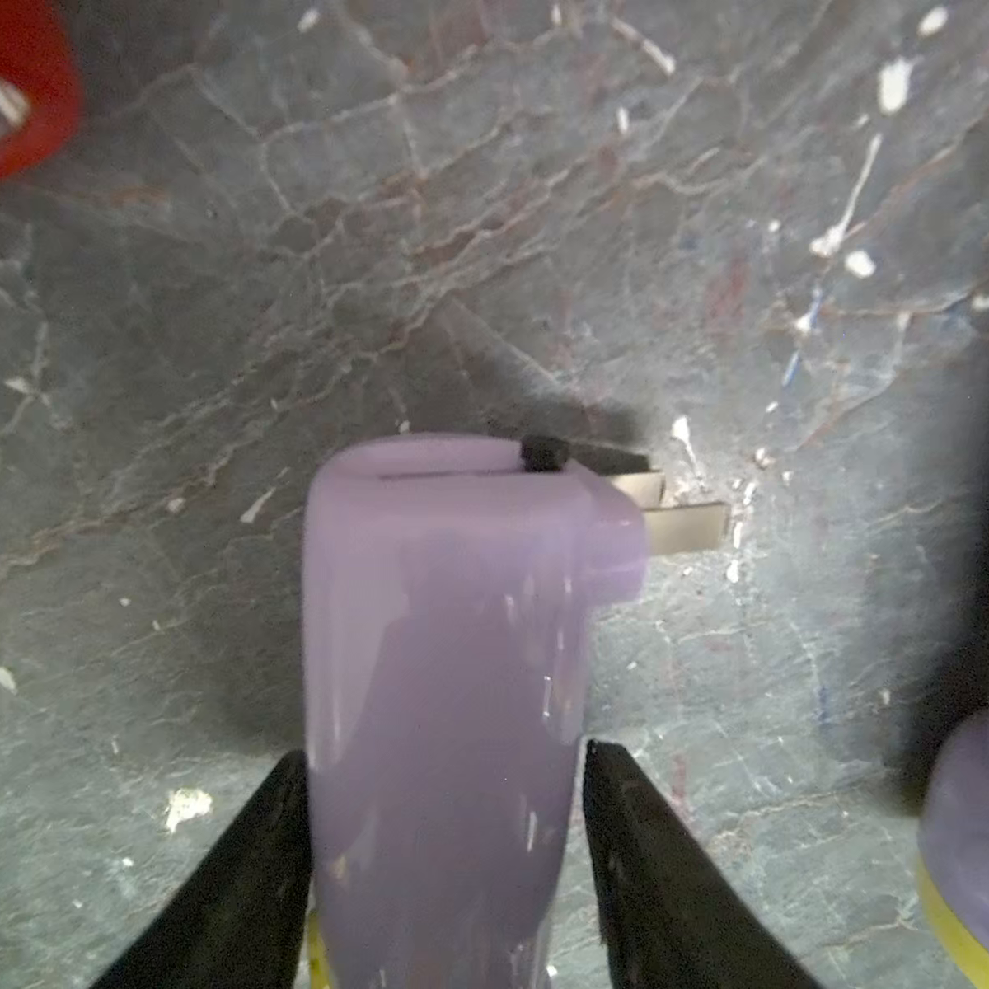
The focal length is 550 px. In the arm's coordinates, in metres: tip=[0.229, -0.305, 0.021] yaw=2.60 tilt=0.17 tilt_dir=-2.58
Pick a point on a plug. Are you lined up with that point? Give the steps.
Plug: pixel (681, 522)
Where the gripper would land: (451, 754)
Error right in the image ≈ 0.036 m
Error up in the image ≈ 0.044 m
Image right, in the arm's axes = (cos(yaw), sin(yaw)) = (cos(2.60), sin(2.60)) = (-0.857, 0.516)
Image up, in the arm's axes = (-sin(yaw), cos(yaw)) = (-0.516, -0.857)
Move = error right × image right + error up × image up = 0.036 × (-0.857, 0.516) + 0.044 × (-0.516, -0.857) = (-0.054, -0.019) m
Goal = tip + move = (0.229, -0.305) + (-0.054, -0.019) = (0.175, -0.324) m
Length of the move = √((-0.054)² + (-0.019)²) = 0.057 m
Lined up (within 0.02 m)? 0.057 ≥ 0.02, so no
